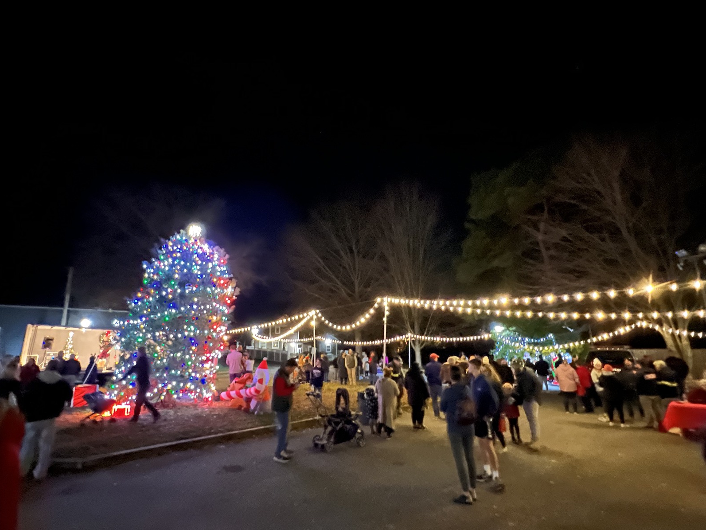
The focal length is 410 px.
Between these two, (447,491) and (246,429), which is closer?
(447,491)

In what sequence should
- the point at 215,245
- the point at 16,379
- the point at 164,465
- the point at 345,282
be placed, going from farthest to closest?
the point at 345,282 → the point at 215,245 → the point at 164,465 → the point at 16,379

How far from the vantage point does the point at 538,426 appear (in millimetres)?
8232

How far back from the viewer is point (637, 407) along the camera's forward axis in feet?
35.9

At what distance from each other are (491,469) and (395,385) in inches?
135

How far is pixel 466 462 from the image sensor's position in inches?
221

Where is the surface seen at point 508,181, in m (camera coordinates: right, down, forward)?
(6.86, -3.69, 18.31)

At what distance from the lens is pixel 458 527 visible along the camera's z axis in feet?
14.6

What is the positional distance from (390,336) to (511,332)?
10.0m

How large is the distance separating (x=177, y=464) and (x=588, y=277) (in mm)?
15493

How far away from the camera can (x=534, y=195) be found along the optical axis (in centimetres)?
1719

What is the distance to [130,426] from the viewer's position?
8930 mm

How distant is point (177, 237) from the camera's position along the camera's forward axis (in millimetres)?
12414

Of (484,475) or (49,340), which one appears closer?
(484,475)

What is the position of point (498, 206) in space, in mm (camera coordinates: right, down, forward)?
(6637, -2677, 18905)

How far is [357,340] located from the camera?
27.9 metres

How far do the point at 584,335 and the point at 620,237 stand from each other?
740cm

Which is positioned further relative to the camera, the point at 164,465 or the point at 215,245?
the point at 215,245

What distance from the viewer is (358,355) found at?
23413 millimetres

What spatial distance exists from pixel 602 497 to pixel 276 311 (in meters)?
29.6

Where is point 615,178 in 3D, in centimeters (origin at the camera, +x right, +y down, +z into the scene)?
(927, -305, 1467)

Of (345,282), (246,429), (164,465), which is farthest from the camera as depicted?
(345,282)

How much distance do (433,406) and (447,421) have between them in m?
6.99
